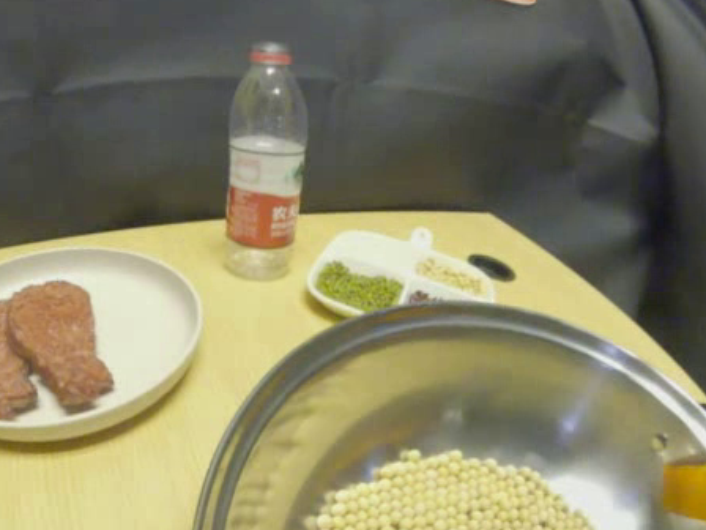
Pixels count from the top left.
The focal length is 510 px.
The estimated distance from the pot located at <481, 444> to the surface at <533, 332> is 76 mm.
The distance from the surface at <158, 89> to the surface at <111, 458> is 386 mm.
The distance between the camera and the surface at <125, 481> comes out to 225 mm.
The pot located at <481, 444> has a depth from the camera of 269 mm.
